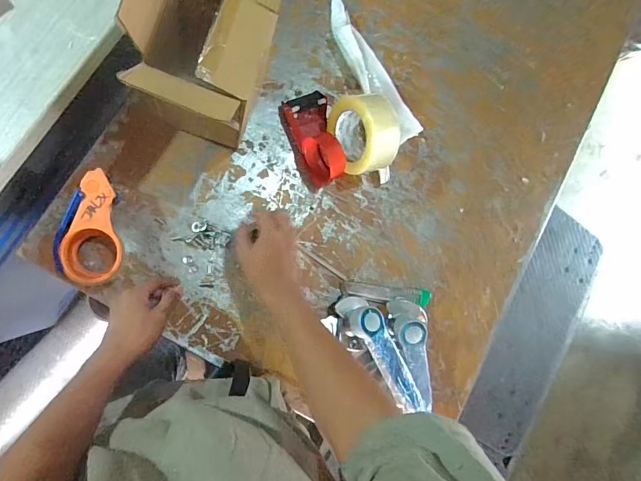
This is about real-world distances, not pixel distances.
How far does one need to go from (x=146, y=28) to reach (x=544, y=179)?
737mm

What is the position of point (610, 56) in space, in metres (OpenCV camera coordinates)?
(0.581, -0.373, 0.845)

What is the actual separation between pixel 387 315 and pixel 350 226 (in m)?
0.163

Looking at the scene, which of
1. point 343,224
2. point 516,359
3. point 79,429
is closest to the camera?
point 79,429

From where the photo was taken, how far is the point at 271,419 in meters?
0.425

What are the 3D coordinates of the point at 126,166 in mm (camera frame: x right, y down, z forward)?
(-305, -117, 572)

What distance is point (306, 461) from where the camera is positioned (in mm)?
395

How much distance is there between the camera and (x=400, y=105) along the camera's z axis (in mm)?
684

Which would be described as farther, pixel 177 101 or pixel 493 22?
pixel 493 22

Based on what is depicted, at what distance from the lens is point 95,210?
1.643 ft

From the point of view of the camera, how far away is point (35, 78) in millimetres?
456

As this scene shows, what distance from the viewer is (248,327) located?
23.80 inches

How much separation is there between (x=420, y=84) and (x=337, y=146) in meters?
0.265

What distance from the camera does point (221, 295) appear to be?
597 millimetres

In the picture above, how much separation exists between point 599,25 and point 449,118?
0.364 m

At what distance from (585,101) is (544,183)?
0.197 metres

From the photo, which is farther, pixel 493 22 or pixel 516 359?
pixel 516 359

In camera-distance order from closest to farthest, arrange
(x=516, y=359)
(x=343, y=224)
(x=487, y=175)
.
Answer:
(x=343, y=224), (x=487, y=175), (x=516, y=359)

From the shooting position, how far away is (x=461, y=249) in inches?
28.87

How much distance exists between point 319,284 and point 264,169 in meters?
0.215

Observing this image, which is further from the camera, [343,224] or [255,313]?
[343,224]

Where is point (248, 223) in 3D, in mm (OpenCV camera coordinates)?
(-106, -24, 547)

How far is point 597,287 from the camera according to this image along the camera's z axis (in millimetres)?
2470
